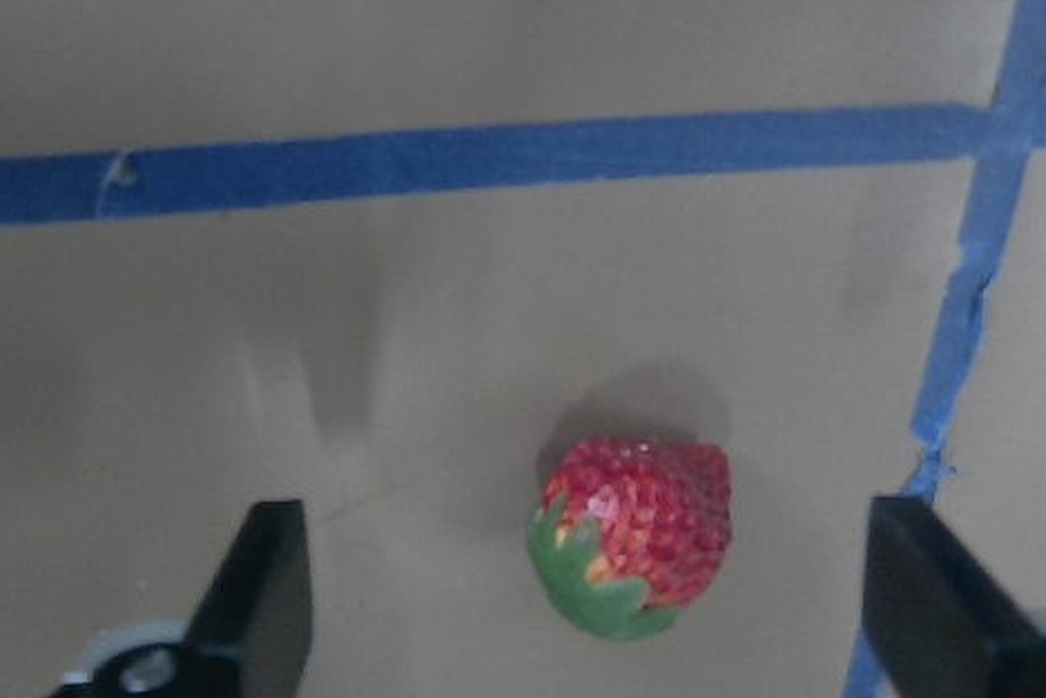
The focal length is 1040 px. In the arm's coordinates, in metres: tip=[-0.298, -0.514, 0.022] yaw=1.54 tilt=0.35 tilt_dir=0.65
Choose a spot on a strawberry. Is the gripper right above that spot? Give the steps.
Strawberry: pixel (630, 534)
Going straight down, the gripper lands at: (580, 526)
Gap right in the image ≈ 0.007 m
Gap up in the image ≈ 0.000 m
Image right, in the arm's axes = (cos(yaw), sin(yaw)) = (cos(1.54), sin(1.54)) = (0.031, 1.000)
Image up, in the arm's axes = (-sin(yaw), cos(yaw)) = (-1.000, 0.031)
Move = gap right × image right + gap up × image up = 0.007 × (0.031, 1.000) + 0.000 × (-1.000, 0.031) = (0.000, 0.007) m
Target = tip + move = (-0.298, -0.514) + (0.000, 0.007) = (-0.298, -0.507) m
Length of the move = √(0.000² + 0.007²) = 0.007 m
Lined up (within 0.02 m)? 0.007 < 0.02, so yes
